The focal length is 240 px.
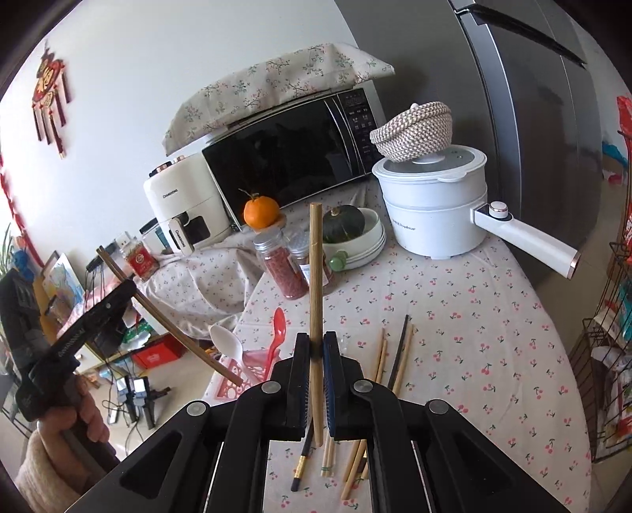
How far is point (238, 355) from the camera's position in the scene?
11.47 inches

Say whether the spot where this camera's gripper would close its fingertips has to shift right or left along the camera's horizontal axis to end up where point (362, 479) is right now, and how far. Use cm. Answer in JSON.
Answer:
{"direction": "right", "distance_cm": 4.9}

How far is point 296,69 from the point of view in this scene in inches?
16.34

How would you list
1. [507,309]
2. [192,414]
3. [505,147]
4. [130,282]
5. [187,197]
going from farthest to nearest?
[187,197], [505,147], [507,309], [130,282], [192,414]

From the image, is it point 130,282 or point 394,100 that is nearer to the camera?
point 130,282

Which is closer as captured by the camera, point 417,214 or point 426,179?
point 426,179

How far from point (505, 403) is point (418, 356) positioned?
147mm

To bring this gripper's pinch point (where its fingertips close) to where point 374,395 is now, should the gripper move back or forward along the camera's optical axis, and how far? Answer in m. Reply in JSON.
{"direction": "back", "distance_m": 0.059}

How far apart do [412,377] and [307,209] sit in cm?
52.8

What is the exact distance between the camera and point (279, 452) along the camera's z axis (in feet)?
0.856

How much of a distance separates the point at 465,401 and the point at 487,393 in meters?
0.031

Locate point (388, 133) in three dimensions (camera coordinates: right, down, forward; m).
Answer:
(0.124, -0.254, 0.364)

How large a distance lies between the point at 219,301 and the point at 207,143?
478 mm

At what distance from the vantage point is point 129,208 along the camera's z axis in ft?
2.596

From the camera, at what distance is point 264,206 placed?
505 millimetres

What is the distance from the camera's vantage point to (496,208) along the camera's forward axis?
0.974 feet

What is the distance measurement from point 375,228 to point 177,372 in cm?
101.0

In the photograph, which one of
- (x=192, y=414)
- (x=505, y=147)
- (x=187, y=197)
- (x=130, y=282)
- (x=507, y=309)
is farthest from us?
(x=187, y=197)

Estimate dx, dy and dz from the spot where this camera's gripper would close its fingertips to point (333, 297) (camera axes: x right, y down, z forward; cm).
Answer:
(2.8, 0.3, 34.2)

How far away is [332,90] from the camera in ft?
1.558

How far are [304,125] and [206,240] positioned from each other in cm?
43.4

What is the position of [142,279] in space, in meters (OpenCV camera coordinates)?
(-0.612, 0.008, 0.690)

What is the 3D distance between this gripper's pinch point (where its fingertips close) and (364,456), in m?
0.202

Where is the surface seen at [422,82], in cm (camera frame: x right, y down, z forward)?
(28.8, -54.1, 46.4)

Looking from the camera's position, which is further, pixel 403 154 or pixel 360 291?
pixel 360 291

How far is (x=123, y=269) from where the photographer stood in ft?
2.638

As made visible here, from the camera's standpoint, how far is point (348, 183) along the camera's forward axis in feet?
2.192
